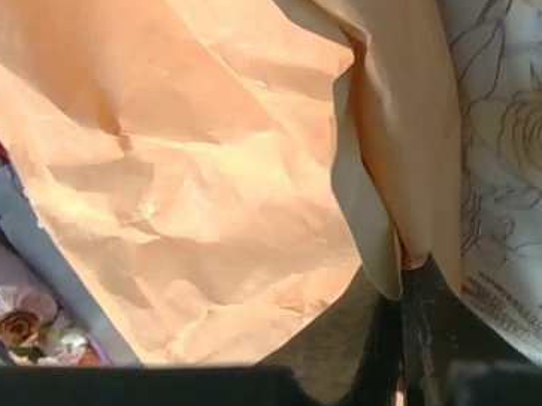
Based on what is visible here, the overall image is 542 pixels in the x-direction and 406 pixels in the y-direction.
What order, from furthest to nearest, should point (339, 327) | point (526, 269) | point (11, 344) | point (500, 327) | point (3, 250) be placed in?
1. point (3, 250)
2. point (11, 344)
3. point (500, 327)
4. point (526, 269)
5. point (339, 327)

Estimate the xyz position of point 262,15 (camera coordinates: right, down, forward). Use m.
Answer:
(-0.001, -0.034, 0.120)

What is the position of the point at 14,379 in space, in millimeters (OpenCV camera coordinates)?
(-13, 9, 38)

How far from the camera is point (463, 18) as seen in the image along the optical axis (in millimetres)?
120

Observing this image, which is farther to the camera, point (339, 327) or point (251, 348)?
point (251, 348)

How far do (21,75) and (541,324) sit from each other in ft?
0.488

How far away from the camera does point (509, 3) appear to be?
0.110 metres

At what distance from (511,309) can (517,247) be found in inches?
0.94

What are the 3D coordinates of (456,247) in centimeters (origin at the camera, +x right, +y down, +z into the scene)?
(4.3, 1.0, 14.7)

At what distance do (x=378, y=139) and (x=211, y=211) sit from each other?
0.065 meters

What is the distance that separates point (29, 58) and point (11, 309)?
748mm

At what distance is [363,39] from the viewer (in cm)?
11.3

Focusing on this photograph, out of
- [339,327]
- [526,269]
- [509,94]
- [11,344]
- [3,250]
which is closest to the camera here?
[339,327]

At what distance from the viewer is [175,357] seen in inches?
8.24

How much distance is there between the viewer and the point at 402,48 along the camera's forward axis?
0.117 metres

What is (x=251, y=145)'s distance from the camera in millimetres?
157

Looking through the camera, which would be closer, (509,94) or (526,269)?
(509,94)

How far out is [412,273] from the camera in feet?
0.377

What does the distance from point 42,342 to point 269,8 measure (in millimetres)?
842

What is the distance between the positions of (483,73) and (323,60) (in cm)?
3.4

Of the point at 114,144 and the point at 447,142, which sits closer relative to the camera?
the point at 447,142

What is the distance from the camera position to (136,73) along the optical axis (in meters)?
0.171

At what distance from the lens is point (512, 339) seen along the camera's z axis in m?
0.170
